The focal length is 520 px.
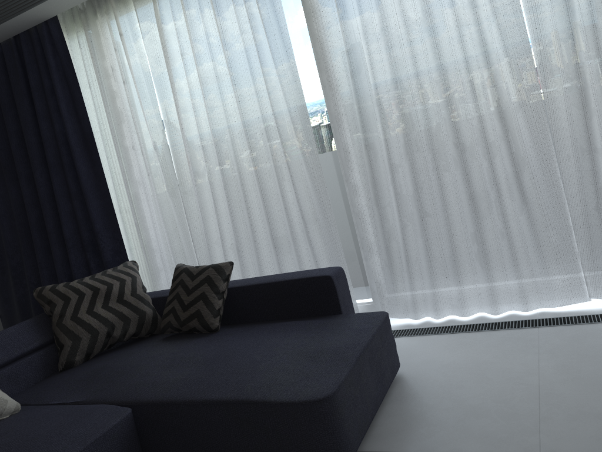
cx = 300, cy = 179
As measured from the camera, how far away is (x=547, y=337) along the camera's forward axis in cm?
246

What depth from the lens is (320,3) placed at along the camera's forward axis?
3.05 m

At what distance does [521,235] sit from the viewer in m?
2.80

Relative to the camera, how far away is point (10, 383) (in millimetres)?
2527

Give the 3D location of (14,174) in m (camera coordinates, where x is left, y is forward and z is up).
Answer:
(2.38, 4.31, 0.04)

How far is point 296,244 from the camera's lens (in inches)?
133

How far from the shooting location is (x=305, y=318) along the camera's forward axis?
2653 millimetres

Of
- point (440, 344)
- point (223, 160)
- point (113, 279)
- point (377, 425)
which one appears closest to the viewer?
point (377, 425)

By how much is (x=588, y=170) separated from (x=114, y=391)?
2.45 metres

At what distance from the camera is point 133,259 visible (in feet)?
13.1

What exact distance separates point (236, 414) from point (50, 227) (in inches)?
114

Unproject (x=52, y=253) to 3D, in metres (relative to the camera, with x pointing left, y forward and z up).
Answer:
(2.06, 4.29, -0.61)

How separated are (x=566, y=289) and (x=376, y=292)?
1.08 meters

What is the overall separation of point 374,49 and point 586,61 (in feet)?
3.55

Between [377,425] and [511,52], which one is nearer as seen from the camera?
[377,425]

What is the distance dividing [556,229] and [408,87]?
1086 mm

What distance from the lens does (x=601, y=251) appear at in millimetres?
2614

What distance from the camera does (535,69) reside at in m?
2.84

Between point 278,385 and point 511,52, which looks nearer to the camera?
point 278,385

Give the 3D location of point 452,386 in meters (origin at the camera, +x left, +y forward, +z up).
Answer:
(-0.64, 2.21, -0.88)

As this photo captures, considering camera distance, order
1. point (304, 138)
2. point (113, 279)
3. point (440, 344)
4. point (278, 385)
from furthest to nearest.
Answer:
point (304, 138), point (113, 279), point (440, 344), point (278, 385)

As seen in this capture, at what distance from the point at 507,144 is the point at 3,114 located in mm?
3802
